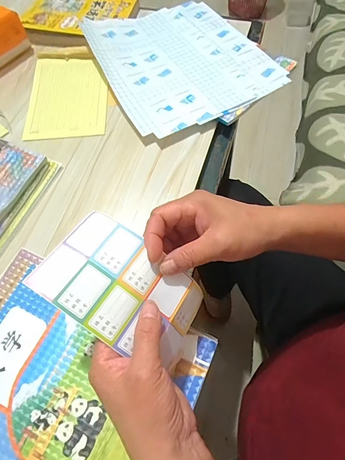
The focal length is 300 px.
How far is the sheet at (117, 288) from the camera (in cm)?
25.9
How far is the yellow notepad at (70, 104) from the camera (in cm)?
50.0
